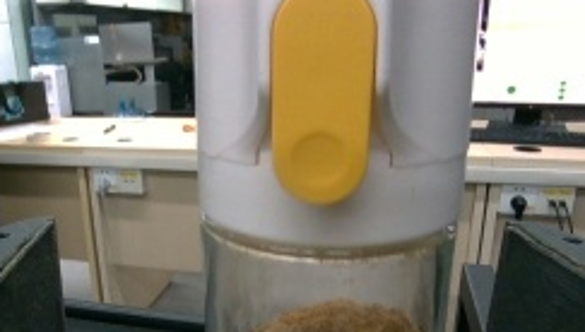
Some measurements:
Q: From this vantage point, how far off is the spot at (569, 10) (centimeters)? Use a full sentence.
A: The spot at (569, 10) appears at a camera distance of 178.2cm.
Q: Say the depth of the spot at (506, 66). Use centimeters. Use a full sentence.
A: Seen from the camera, the spot at (506, 66) lies at a depth of 182.4cm.
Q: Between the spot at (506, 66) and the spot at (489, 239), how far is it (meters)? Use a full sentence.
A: The spot at (489, 239) and the spot at (506, 66) sit about 0.684m from each other.
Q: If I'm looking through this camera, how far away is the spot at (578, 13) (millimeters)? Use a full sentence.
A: Relative to the camera, the spot at (578, 13) sits at a depth of 1780mm.
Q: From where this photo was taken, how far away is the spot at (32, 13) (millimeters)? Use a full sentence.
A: From where the picture was taken, the spot at (32, 13) is about 4674mm away.
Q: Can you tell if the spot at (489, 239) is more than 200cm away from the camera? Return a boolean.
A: False
